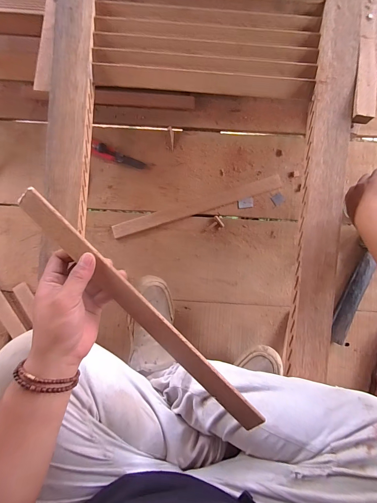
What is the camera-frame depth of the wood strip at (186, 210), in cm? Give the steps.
Edge pixels: (113, 233), (281, 181)
True size across the line of sight: about 39.8 cm
Size in the image = sqrt((281 - 113)^2 + (233 - 181)^2) = 176 px
Focal length: about 270 px
Distance from the camera = focal length * true size / size in the image = 270 * 39.8 / 176 = 61.1 cm
